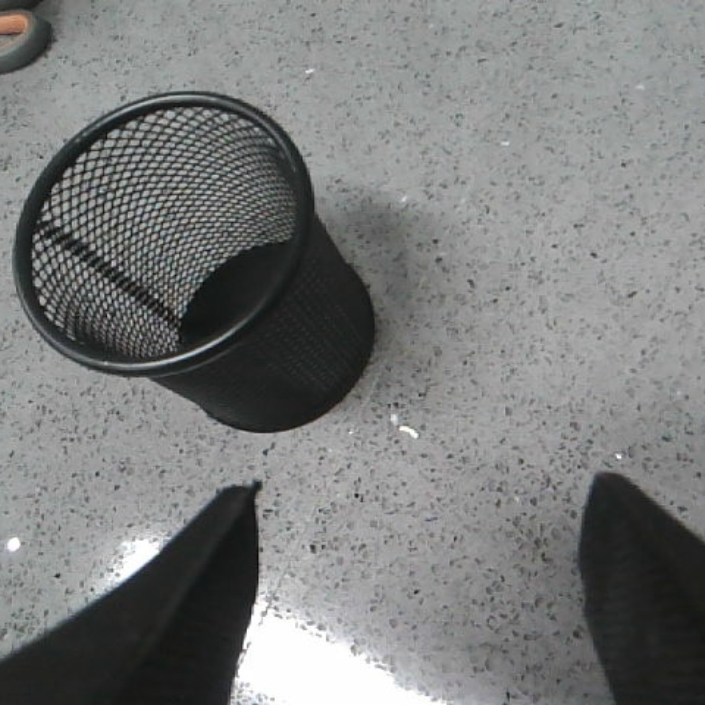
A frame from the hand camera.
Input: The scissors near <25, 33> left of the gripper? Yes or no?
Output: Yes
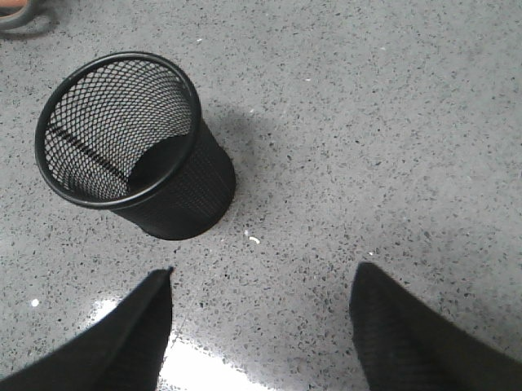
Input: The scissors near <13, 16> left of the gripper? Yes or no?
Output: Yes
